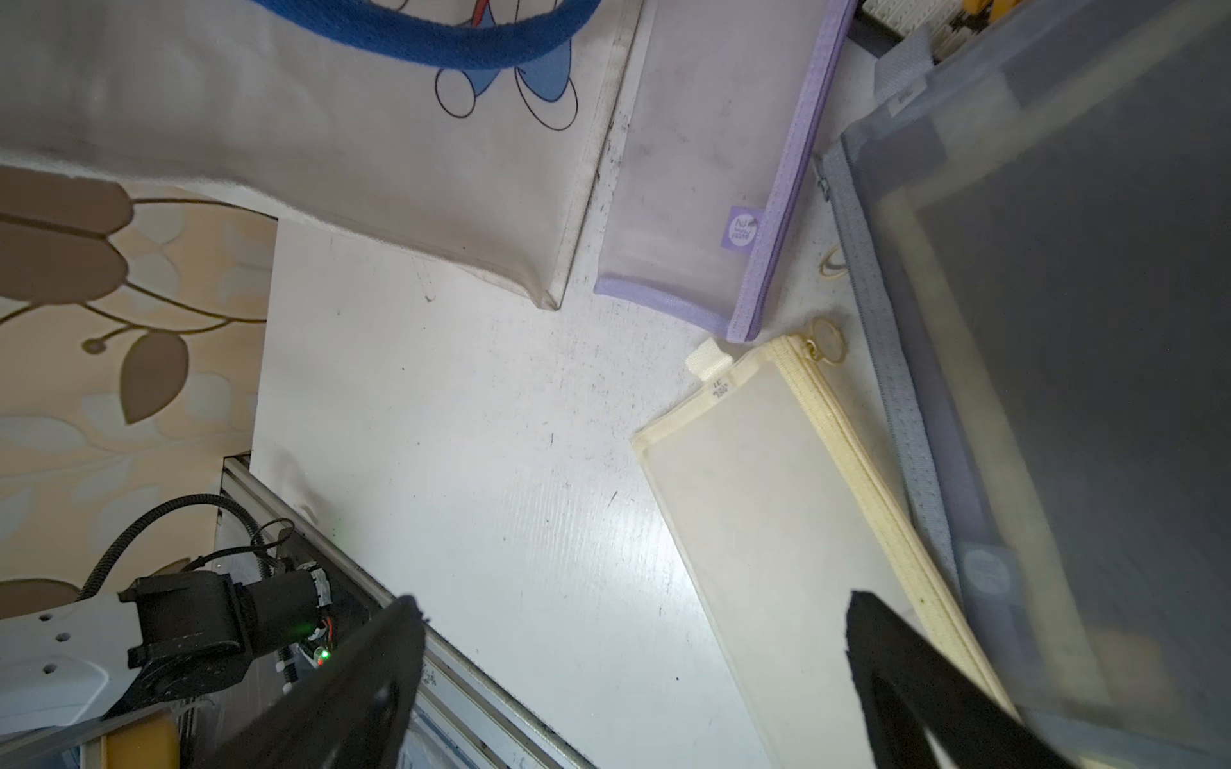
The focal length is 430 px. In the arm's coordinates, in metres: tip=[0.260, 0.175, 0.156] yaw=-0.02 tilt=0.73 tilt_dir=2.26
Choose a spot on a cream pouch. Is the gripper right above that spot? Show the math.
Cream pouch: at (767, 505)
Spot straight below the gripper: (773, 500)
Error right in the picture ≈ -0.003 m
Error up in the picture ≈ -0.002 m
Picture right, in the arm's axes = (cos(yaw), sin(yaw)) = (cos(-0.02), sin(-0.02)) = (1.000, -0.020)
Picture up, in the arm's axes = (-sin(yaw), cos(yaw)) = (0.020, 1.000)
Move = error right × picture right + error up × picture up = -0.003 × (1.000, -0.020) + (-0.002) × (0.020, 1.000) = (-0.003, -0.002) m
Goal = tip + move = (0.260, 0.175) + (-0.003, -0.002) = (0.257, 0.173) m
Length of the move = √((-0.003)² + (-0.002)²) = 0.004 m
Lined up (within 0.02 m)? 0.004 < 0.02, so yes
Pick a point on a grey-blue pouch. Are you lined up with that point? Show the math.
Grey-blue pouch: at (1065, 332)
Spot straight below the gripper: (773, 500)
Error right in the picture ≈ 0.103 m
Error up in the picture ≈ 0.068 m
Picture right, in the arm's axes = (cos(yaw), sin(yaw)) = (cos(-0.02), sin(-0.02)) = (1.000, -0.020)
Picture up, in the arm's axes = (-sin(yaw), cos(yaw)) = (0.020, 1.000)
Move = error right × picture right + error up × picture up = 0.103 × (1.000, -0.020) + 0.068 × (0.020, 1.000) = (0.104, 0.066) m
Goal = tip + move = (0.260, 0.175) + (0.104, 0.066) = (0.364, 0.241) m
Length of the move = √(0.104² + 0.066²) = 0.123 m
Lined up (within 0.02 m)? 0.123 ≥ 0.02, so no
